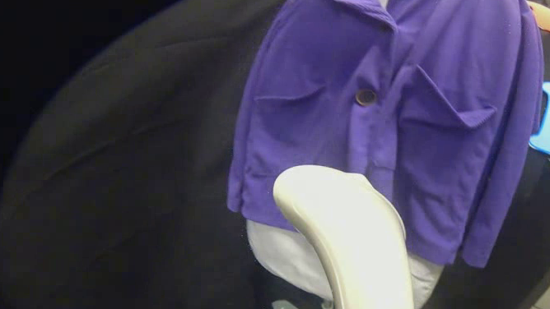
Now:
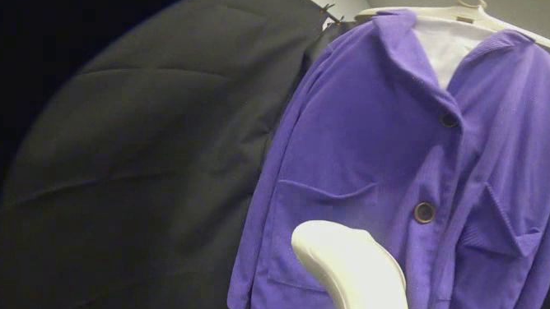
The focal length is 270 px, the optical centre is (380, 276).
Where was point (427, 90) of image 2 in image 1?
[361, 10]
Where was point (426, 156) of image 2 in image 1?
[365, 56]
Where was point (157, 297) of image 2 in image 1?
[186, 223]
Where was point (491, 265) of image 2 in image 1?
[440, 138]
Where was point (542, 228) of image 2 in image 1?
[500, 106]
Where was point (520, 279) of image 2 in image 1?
[480, 155]
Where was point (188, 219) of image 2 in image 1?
[208, 150]
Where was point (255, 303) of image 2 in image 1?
[245, 198]
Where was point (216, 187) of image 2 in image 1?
[231, 120]
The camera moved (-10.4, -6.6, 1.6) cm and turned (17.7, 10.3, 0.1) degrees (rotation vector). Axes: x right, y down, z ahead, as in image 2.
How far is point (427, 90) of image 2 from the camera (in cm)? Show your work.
In image 1: (361, 10)
Lens distortion: too large to triangulate
Depth: about 21.3 cm
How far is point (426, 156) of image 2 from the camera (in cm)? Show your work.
In image 1: (365, 56)
Lens distortion: too large to triangulate
Depth: about 25.0 cm
